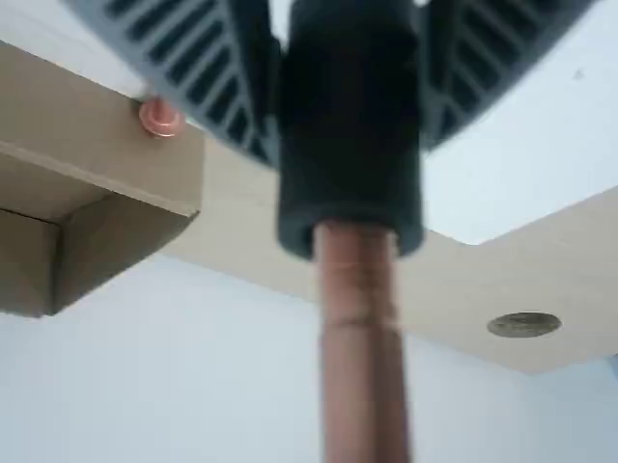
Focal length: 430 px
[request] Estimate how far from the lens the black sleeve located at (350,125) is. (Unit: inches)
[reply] 4.0 inches
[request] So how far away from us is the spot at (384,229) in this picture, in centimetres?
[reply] 9.8 centimetres
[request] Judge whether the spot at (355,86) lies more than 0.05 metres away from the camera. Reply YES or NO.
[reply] YES
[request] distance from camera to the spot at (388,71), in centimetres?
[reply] 10.7 centimetres
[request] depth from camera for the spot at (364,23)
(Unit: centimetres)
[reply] 10.9 centimetres
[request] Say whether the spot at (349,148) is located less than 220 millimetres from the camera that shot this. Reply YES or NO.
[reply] YES
